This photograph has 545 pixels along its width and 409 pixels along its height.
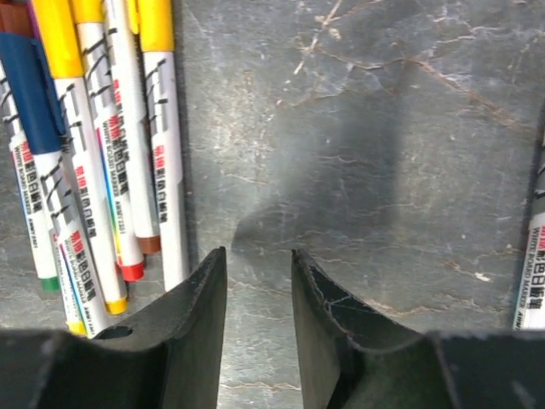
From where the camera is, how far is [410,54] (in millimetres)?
126

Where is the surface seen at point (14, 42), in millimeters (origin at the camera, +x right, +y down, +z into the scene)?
(-88, -55, 132)

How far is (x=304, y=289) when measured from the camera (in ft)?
0.350

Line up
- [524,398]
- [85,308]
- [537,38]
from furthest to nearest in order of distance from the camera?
[85,308]
[537,38]
[524,398]

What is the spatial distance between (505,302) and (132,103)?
0.501ft

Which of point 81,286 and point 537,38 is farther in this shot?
point 81,286

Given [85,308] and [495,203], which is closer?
[495,203]

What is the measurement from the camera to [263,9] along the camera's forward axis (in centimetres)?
13.2

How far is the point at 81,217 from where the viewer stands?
0.518 ft

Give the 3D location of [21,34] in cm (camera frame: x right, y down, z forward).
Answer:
(-9.3, -6.3, 14.3)

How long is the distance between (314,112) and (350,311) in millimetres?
74

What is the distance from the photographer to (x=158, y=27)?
13.2 cm

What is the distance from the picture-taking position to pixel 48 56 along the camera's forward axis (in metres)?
0.137

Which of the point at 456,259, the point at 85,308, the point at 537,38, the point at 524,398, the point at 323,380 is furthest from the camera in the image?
the point at 85,308

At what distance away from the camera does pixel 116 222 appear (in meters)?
0.155

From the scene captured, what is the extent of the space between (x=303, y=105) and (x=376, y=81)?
2.5cm

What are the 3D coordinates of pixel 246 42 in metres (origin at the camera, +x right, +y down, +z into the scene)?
(-0.009, -0.055, 0.136)

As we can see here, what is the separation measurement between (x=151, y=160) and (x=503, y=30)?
0.411ft

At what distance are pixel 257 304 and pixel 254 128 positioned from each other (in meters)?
0.072

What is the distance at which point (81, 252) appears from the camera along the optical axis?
15.7cm

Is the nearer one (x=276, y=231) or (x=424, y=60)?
(x=424, y=60)

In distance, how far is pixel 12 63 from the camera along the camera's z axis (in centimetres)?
13.4

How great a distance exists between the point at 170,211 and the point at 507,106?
0.394 feet
